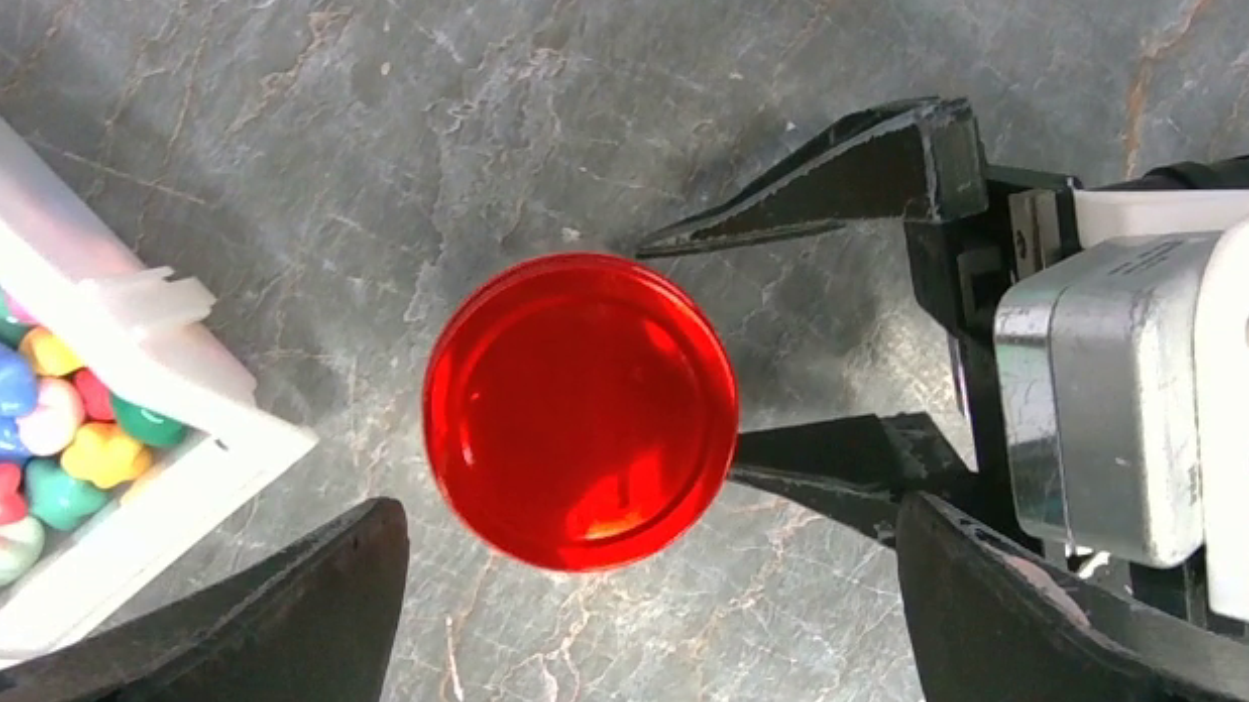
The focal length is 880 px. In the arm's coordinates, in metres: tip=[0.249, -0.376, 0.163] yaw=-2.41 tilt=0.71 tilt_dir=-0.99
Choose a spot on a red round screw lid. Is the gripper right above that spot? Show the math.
Red round screw lid: at (582, 410)
Spot straight below the gripper: (629, 462)
Offset right in the image: about -0.010 m
Offset up in the image: about 0.012 m
Image right, in the arm's axes = (cos(yaw), sin(yaw)) = (cos(-2.41), sin(-2.41)) = (-0.744, -0.668)
Image up, in the arm's axes = (-sin(yaw), cos(yaw)) = (0.668, -0.744)
Move = offset right * image right + offset up * image up = -0.010 * (-0.744, -0.668) + 0.012 * (0.668, -0.744) = (0.015, -0.002) m
Target = tip + move = (0.249, -0.376) + (0.015, -0.002) = (0.264, -0.378) m
Distance to move = sqrt(0.015^2 + (-0.002)^2) = 0.015 m
Lined up (within 0.02 m)? 0.015 < 0.02, so yes
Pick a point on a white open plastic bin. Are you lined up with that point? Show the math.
White open plastic bin: at (136, 307)
Spot straight below the gripper: (629, 462)
Offset right in the image: about -0.116 m
Offset up in the image: about 0.031 m
Image right, in the arm's axes = (cos(yaw), sin(yaw)) = (cos(-2.41), sin(-2.41)) = (-0.744, -0.668)
Image up, in the arm's axes = (-sin(yaw), cos(yaw)) = (0.668, -0.744)
Move = offset right * image right + offset up * image up = -0.116 * (-0.744, -0.668) + 0.031 * (0.668, -0.744) = (0.107, 0.054) m
Target = tip + move = (0.249, -0.376) + (0.107, 0.054) = (0.356, -0.322) m
Distance to move = sqrt(0.107^2 + 0.054^2) = 0.120 m
Lined up (within 0.02 m)? 0.120 >= 0.02, so no
